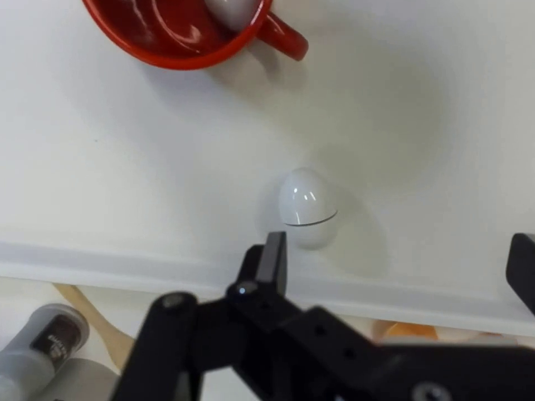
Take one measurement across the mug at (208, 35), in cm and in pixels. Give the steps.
True size ≈ 9.4 cm
Edge pixels: (105, 35), (301, 35)
Size in the image = 301 − 105 = 196 px
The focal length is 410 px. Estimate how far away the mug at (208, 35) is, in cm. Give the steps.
Distance = focal length × true size / size in the image = 410 × 9.4 / 196 = 19.7 cm
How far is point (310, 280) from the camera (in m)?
0.311
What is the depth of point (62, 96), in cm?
27.4
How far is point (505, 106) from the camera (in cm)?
28.0
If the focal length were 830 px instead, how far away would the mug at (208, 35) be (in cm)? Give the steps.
Distance = focal length × true size / size in the image = 830 × 9.4 / 196 = 39.8 cm
